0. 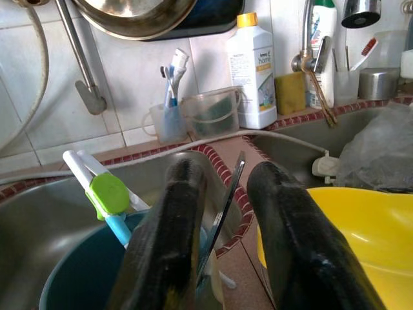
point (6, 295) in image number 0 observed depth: 41.1 centimetres
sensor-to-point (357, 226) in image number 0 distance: 20.7 centimetres
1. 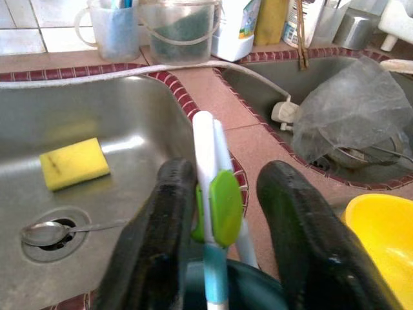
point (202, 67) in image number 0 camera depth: 58.5 centimetres
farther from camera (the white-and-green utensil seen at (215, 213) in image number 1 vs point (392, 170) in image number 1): point (392, 170) in image number 1
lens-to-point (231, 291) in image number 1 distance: 9.8 centimetres
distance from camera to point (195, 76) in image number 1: 40.6 centimetres
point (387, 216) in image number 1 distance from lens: 18.0 centimetres
